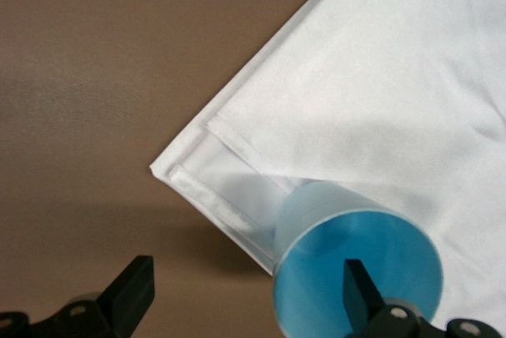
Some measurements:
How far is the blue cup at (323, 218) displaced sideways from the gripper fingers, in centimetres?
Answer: Right by 3.6 centimetres
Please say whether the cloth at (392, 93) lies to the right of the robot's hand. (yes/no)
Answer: Yes
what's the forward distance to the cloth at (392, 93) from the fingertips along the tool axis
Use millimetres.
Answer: 65 millimetres
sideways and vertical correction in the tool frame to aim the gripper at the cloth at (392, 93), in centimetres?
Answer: Right by 9.4 centimetres, then up by 9.7 centimetres
